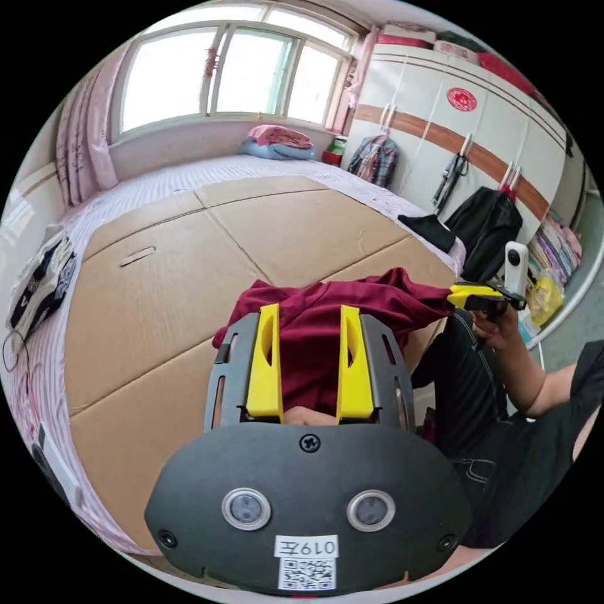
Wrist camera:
Question: Tell me the distance from the viewpoint to point 222,162. Use a full sentence.
Answer: The picture puts point 222,162 at a depth of 53.6 inches.

Question: point 293,284 vs point 363,241, which is further away
Use a full sentence.
Answer: Of point 293,284 and point 363,241, the one with the larger depth is point 363,241.

Question: Pick the nearer of point 171,334 and point 165,222. Use a full sentence.
Answer: Looking at point 171,334 and point 165,222, the camera sits closer to point 171,334.

Question: From the camera, how far is point 264,163? Use a full sentence.
Answer: Seen from the camera, point 264,163 lies at a depth of 54.8 inches.

